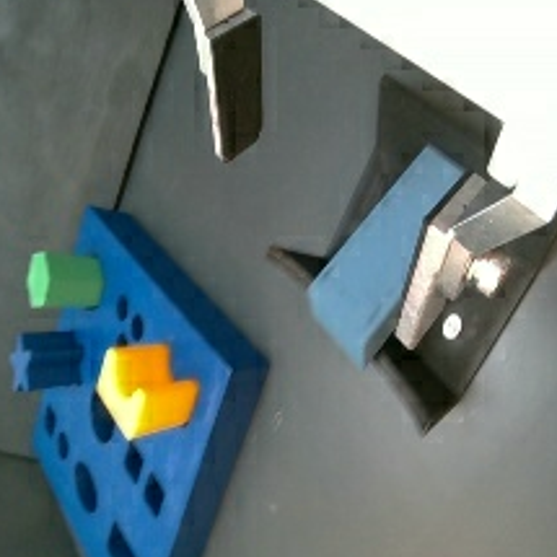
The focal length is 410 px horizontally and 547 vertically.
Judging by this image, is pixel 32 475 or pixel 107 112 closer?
pixel 107 112

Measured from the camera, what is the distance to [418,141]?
0.823ft

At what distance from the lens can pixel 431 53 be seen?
0.249 ft

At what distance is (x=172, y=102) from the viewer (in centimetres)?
42.2

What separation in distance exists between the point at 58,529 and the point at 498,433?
52.0cm

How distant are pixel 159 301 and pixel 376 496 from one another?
210 mm

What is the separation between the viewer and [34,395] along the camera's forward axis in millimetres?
522

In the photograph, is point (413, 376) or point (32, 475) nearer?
point (413, 376)

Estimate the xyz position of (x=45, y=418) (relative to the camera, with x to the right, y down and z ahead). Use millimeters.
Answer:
(-264, 119, 458)

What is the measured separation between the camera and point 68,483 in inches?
16.69

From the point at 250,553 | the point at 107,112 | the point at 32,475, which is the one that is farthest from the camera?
the point at 32,475

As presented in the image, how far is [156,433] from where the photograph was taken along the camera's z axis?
1.130 ft

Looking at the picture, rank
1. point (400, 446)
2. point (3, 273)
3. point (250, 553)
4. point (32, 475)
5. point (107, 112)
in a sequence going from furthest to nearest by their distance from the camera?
1. point (32, 475)
2. point (3, 273)
3. point (107, 112)
4. point (250, 553)
5. point (400, 446)

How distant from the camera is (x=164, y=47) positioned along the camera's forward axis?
0.431 meters

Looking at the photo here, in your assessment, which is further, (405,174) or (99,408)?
(99,408)

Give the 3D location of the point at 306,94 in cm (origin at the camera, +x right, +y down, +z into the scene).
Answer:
(2.3, -11.0, 32.8)

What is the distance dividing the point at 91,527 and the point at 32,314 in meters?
0.210

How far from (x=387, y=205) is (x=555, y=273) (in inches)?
3.96

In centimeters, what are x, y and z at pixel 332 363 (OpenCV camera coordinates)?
(4.1, 4.9, 30.5)

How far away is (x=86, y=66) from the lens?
0.417 m

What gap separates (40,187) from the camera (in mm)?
447

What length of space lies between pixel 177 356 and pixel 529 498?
10.13 inches

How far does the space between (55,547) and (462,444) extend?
0.492 meters
